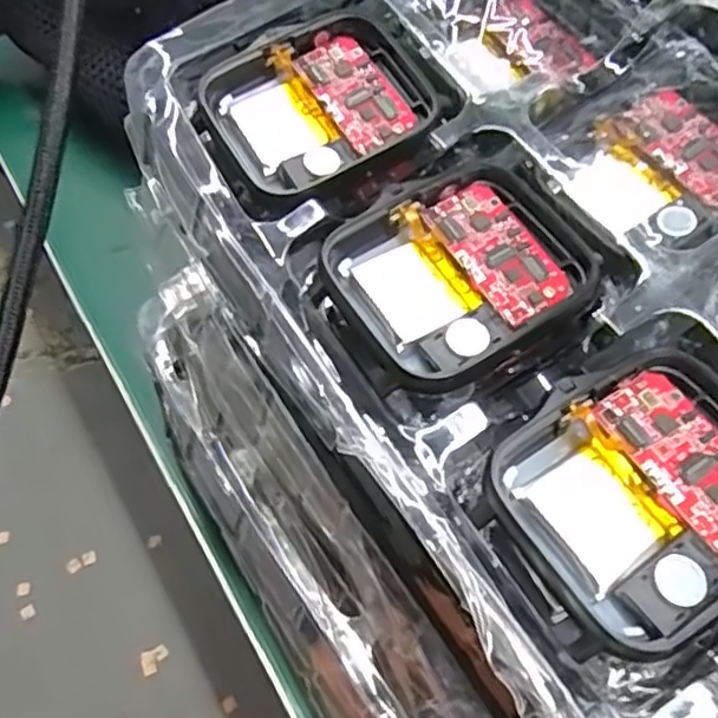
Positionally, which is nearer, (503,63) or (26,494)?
(503,63)

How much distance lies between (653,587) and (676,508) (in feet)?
0.046

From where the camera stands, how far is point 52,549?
0.956 meters

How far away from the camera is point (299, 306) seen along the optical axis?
0.130 meters

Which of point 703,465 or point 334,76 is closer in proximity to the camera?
point 703,465

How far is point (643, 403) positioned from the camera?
0.394ft

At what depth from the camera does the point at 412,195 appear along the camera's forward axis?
14.0 cm

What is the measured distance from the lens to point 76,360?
3.575ft

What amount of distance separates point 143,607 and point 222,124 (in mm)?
885

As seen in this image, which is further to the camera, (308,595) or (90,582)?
(90,582)

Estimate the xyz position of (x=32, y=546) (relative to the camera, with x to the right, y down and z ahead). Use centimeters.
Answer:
(-42.5, 24.4, 96.2)

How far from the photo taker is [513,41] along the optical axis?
0.163 m

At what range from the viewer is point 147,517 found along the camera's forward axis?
960 millimetres

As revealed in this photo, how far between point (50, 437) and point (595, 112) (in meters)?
1.025

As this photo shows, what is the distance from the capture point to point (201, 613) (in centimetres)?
92.4

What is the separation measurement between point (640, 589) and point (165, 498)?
2.998 feet

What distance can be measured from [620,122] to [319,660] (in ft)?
0.445

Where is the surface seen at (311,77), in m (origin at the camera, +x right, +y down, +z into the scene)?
(-0.010, -0.060, 0.157)

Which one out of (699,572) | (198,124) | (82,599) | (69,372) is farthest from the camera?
(69,372)

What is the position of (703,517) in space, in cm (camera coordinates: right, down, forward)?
(5.2, 2.4, 11.1)

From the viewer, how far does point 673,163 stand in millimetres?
154

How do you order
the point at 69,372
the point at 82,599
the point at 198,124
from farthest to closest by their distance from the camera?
the point at 69,372
the point at 82,599
the point at 198,124
